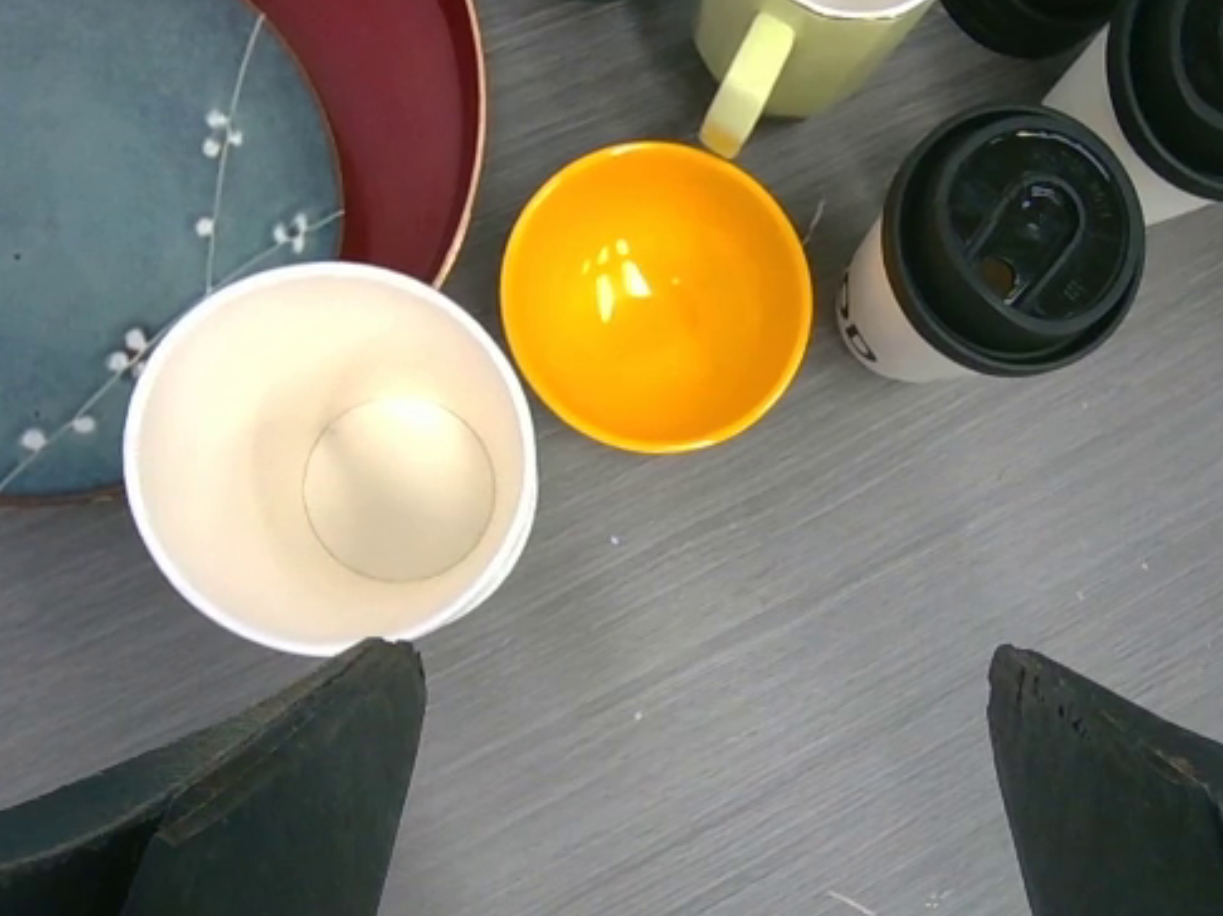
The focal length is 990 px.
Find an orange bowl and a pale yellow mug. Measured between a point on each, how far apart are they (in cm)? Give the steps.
Orange bowl: pixel (658, 278), depth ≈ 39.0 cm
Pale yellow mug: pixel (804, 8), depth ≈ 30.8 cm
Gap across the image ≈ 8.1 cm
Depth gap = 39.0 - 30.8 = 8.2 cm
Total distance = √(gap across the image² + depth gap²) = √(8.1² + 8.2²) = 11.5 cm
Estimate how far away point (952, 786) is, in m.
0.43
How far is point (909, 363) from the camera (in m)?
0.38
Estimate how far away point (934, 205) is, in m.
0.30
